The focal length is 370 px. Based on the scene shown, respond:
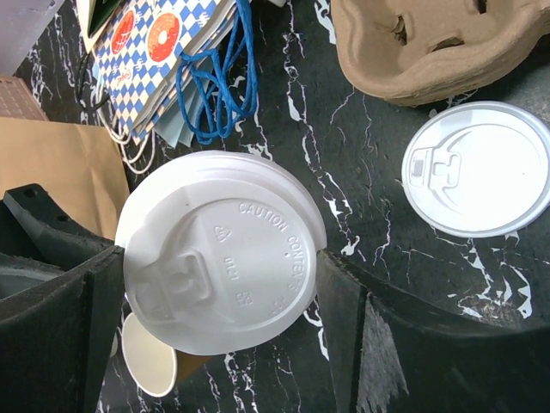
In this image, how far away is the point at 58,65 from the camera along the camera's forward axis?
24.09 inches

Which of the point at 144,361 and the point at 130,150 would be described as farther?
the point at 130,150

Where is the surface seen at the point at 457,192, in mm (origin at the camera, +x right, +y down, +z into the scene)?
(117, -9, 252)

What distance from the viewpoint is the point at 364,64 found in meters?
0.241

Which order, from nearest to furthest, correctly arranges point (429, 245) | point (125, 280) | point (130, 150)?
point (125, 280), point (429, 245), point (130, 150)

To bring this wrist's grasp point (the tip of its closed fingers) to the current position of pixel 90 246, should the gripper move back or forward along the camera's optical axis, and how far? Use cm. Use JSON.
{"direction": "forward", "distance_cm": 4.1}

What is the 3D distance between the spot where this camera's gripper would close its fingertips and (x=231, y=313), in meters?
0.026

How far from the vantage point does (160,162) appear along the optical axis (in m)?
0.475

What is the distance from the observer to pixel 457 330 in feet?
0.215

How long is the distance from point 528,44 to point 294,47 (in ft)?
0.644

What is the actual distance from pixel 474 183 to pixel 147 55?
0.306m

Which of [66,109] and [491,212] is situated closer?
[491,212]

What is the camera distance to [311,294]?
0.506 feet

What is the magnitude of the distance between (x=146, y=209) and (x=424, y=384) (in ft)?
0.337

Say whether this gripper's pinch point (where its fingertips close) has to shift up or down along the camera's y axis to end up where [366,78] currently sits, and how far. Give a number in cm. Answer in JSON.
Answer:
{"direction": "up", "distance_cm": 9.8}

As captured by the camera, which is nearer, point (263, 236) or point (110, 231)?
point (263, 236)

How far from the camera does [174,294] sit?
14.5cm

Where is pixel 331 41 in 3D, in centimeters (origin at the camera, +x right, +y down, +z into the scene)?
(4.8, -14.5, 33.4)

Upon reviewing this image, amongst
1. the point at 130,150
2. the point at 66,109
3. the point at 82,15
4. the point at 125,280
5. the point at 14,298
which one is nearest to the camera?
the point at 14,298

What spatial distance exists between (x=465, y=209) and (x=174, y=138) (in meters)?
0.300

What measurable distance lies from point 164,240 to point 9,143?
1.379 feet

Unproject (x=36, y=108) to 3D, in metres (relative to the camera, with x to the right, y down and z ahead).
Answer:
(-0.445, -0.182, 0.653)

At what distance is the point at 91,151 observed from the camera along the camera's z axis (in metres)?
0.501

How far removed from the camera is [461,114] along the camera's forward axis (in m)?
0.247

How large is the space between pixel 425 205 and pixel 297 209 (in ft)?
0.500

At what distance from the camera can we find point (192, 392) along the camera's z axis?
46.9 centimetres

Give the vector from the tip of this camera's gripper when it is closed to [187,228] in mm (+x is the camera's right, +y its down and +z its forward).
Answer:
(-11, -11, -11)
